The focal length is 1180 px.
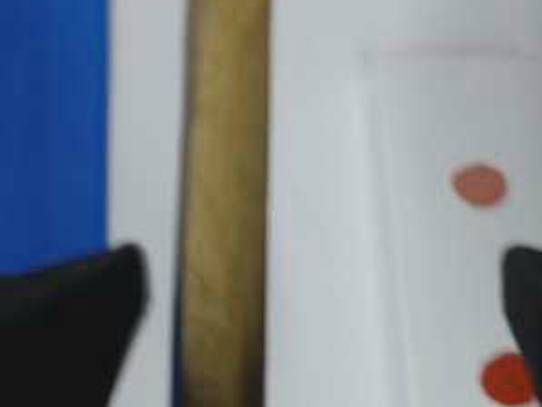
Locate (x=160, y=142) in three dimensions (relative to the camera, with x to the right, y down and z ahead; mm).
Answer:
(-35, -19, 375)

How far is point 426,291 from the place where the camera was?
1.100ft

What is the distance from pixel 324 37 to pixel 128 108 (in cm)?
7.1

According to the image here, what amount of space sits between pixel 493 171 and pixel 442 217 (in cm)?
2.2

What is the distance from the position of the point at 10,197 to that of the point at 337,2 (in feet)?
0.424

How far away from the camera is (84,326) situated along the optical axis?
130 mm

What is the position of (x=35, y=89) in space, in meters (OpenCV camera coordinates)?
(-0.075, -0.036, 0.381)

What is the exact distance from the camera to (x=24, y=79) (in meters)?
0.383

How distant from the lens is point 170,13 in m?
0.398

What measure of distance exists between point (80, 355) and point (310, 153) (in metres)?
0.251

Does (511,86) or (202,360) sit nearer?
(202,360)

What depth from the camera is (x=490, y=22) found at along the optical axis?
1.316 ft

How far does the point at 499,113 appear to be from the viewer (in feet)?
1.198

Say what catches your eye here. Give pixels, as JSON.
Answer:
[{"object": "handle", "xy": [226, 202]}]

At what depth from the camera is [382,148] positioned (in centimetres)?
36.3

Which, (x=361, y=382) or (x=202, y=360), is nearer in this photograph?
(x=202, y=360)

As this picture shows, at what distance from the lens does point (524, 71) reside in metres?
0.374
